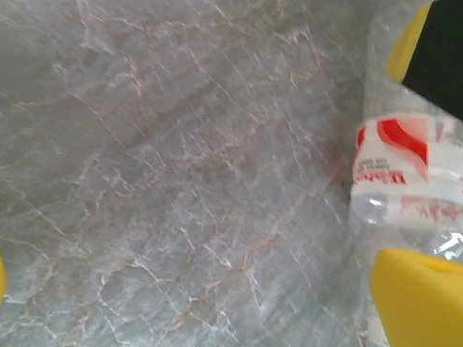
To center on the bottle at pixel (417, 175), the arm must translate right.
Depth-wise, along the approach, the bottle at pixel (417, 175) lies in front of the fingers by 9.0 cm.
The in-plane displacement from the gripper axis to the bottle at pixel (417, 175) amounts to 11.7 cm right and 3.0 cm down.
